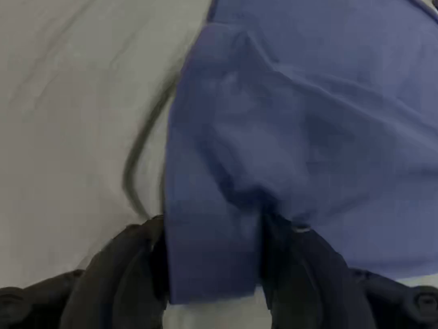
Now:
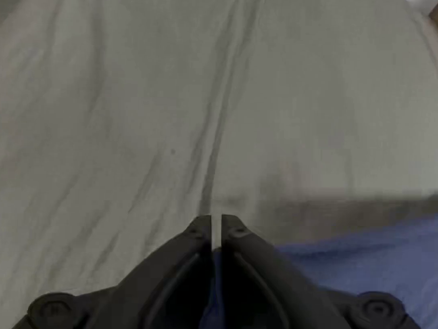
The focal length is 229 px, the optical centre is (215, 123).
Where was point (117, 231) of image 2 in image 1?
out of view
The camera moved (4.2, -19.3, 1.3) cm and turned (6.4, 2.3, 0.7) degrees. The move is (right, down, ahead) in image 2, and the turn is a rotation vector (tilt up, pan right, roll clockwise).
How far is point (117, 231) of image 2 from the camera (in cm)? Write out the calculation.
Same point in image 1: out of view, so can't triangulate
Estimated depth ~ 15.5 cm
